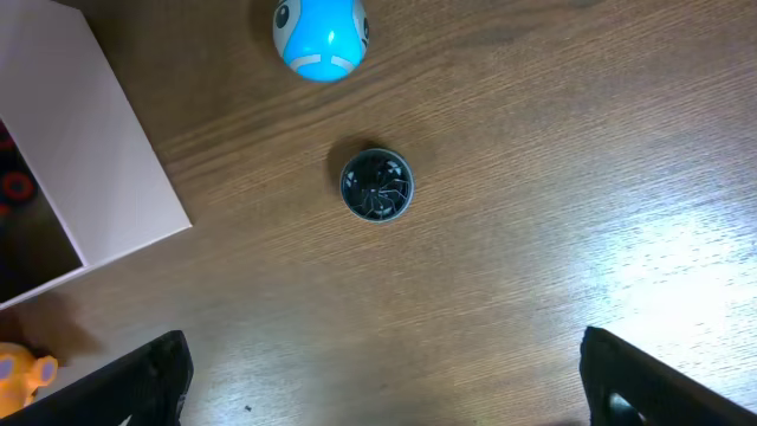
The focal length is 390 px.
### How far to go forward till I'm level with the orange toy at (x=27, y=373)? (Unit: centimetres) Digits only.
19.2

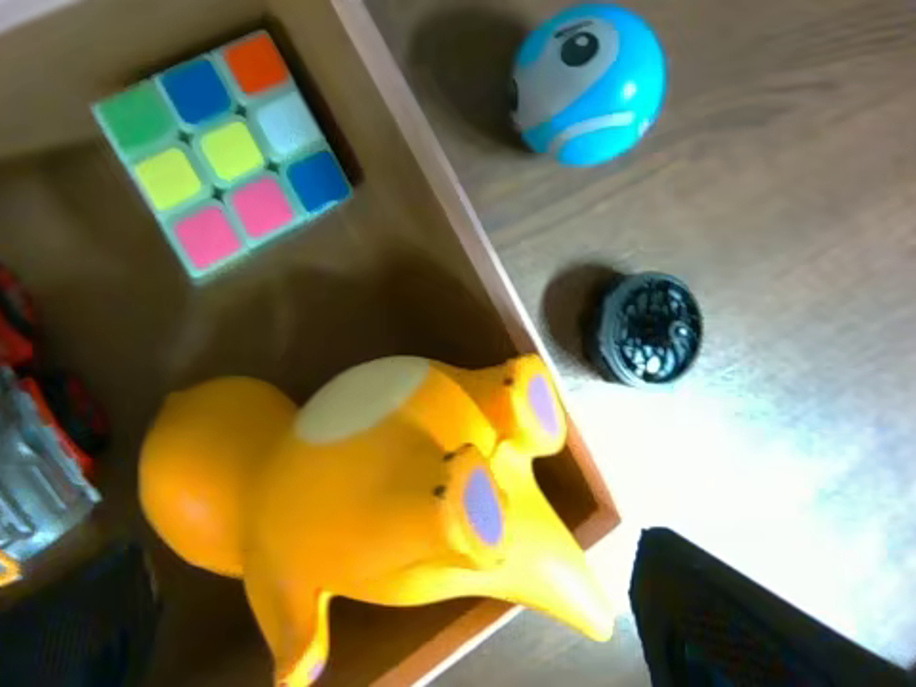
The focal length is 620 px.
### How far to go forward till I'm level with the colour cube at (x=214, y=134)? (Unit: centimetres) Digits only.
12.0

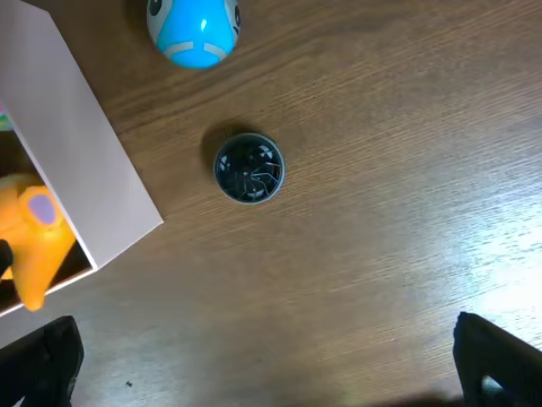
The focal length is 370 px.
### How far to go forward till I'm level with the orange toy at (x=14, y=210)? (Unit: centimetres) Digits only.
11.9

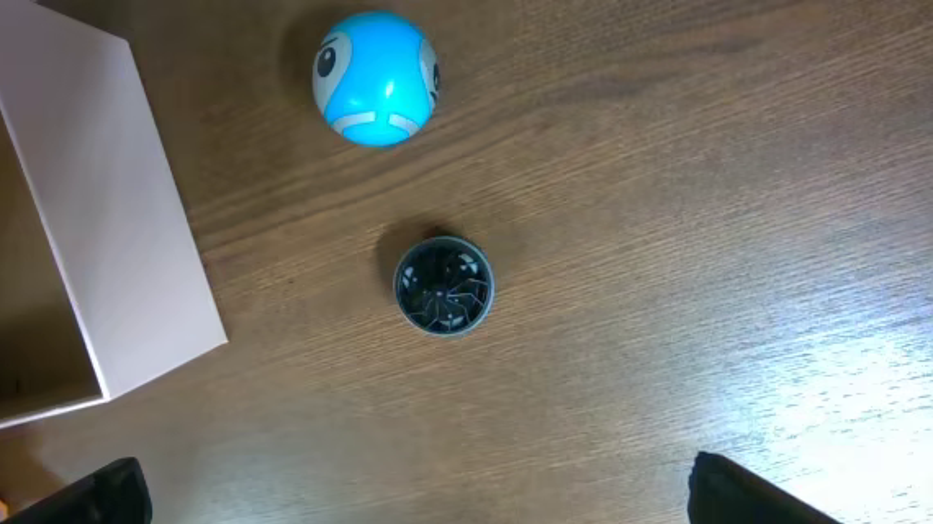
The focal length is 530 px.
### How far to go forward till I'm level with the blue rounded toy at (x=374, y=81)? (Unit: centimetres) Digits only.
17.6

